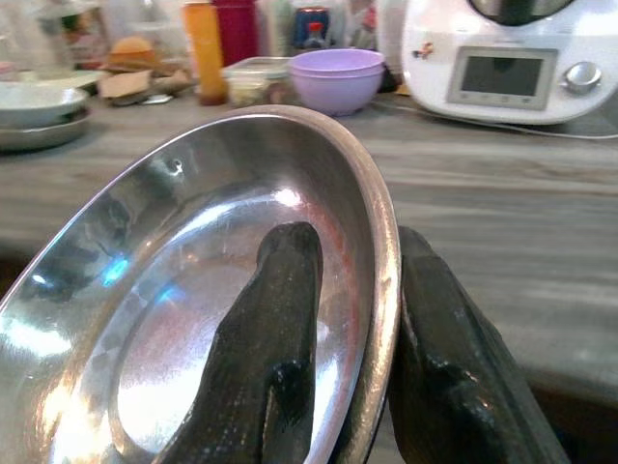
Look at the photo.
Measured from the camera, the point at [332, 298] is 121 millimetres away.
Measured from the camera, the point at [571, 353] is 213 millimetres away.
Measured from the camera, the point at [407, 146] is 481 millimetres away.
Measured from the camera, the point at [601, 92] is 462 millimetres away.
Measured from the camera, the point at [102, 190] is 176 millimetres away.
